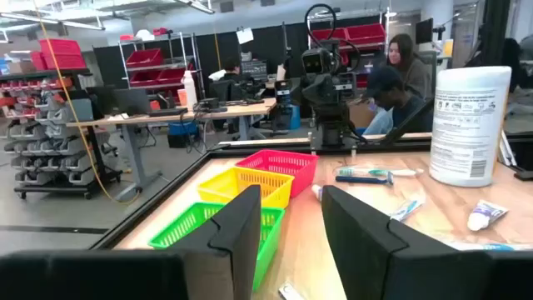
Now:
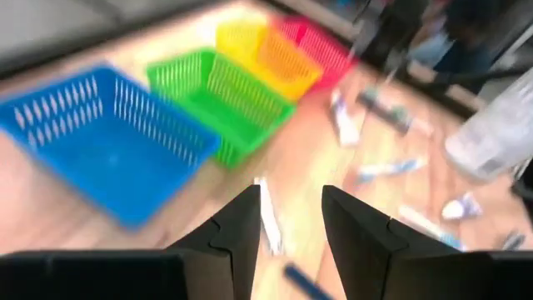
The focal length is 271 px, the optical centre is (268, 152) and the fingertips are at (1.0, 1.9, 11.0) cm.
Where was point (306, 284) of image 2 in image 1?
out of view
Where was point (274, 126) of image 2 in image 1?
[273, 232]
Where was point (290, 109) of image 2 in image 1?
[281, 212]
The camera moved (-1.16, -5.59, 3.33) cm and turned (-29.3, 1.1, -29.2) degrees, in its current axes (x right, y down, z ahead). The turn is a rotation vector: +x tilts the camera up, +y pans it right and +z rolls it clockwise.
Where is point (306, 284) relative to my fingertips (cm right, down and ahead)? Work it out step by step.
Match in image 1: out of view, so can't triangulate
Depth by eye: about 25.9 cm
Right of the camera: about 3.6 cm
Down from the camera: about 12.8 cm
From the fingertips = (right, down, depth) - fingertips = (3.6, 12.8, 25.9) - (1.0, 1.9, 11.0) = (2.6, 10.9, 14.9) cm
Between the fingers? no
